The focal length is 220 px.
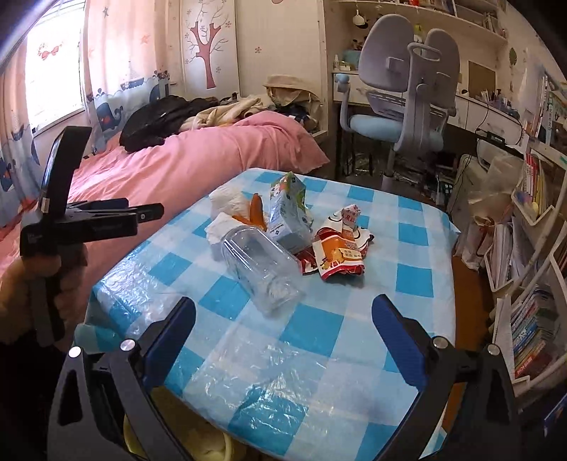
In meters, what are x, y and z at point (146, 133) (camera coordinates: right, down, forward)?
(-0.701, -0.540, 0.860)

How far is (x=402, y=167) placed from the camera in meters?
1.37

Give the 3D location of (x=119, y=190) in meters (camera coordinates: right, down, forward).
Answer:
(-0.383, -0.112, 0.394)

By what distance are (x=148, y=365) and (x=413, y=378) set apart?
0.328 feet

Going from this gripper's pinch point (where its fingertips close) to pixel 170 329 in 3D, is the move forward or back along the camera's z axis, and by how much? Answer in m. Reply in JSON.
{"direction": "back", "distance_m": 0.049}

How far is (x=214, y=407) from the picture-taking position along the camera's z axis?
0.482ft

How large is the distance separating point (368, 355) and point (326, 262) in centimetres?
13.1

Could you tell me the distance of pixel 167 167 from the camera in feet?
1.64

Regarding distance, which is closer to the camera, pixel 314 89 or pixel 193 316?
pixel 193 316

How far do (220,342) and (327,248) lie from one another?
183mm

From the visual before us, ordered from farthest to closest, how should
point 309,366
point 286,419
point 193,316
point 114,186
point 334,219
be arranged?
point 114,186 > point 334,219 > point 309,366 > point 286,419 > point 193,316

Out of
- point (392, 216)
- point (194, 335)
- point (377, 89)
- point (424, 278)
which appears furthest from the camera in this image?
point (377, 89)

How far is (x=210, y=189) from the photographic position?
49.0 centimetres

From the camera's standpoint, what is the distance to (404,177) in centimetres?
134.2

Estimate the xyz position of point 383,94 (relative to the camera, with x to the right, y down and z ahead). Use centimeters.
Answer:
(35.0, -50.4, 58.5)

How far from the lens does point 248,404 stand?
0.15m

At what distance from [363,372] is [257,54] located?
162.6 cm

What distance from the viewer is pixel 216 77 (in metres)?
1.27

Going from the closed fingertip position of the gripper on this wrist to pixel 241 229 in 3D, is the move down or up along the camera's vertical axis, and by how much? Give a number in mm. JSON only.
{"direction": "up", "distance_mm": 49}

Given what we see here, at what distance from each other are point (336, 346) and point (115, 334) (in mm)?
273

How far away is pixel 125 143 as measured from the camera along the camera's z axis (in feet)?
2.77

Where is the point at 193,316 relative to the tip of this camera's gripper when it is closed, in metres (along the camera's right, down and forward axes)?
(-0.048, 0.004, -0.027)

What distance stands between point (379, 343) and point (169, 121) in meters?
1.20

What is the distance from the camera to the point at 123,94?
953mm

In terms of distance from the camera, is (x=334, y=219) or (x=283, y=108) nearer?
(x=334, y=219)

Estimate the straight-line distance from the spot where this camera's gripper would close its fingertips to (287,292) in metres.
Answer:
0.13

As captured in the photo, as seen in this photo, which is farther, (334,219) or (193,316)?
(334,219)
